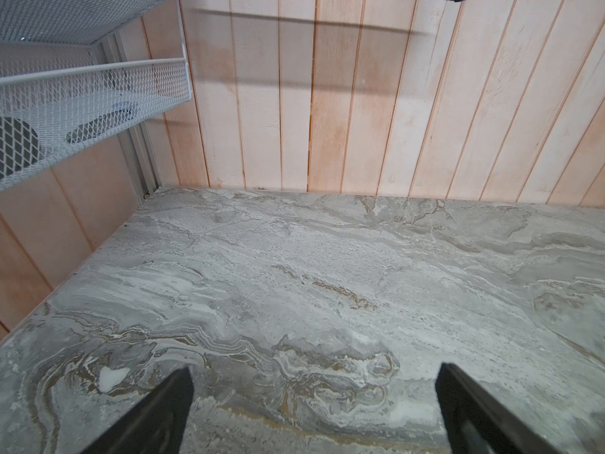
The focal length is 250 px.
Operator: How far is the spot at (432, 114) from where the picture was taken? Answer in centimeters.
Robot: I'd say 40.7cm.
Operator: How far is the spot at (324, 353) from where the picture was taken? Answer in centimeters.
Robot: I'd say 21.4cm.
Operator: How far is the spot at (272, 59) from where the picture was taken? Answer in centimeters.
Robot: I'd say 37.6cm.
Operator: How far is the spot at (536, 359) from where the picture was taken? Answer in centimeters.
Robot: I'd say 21.2cm.
Operator: How far is the spot at (276, 437) from where the picture was taken? Answer in centimeters.
Robot: I'd say 16.8cm.
Operator: How far is the spot at (523, 192) from where the picture was taken? Answer in centimeters.
Robot: I'd say 46.7cm.
Operator: How far does the camera sit from the spot at (355, 95)? Answer in centimeters.
Robot: It's about 39.6cm away.
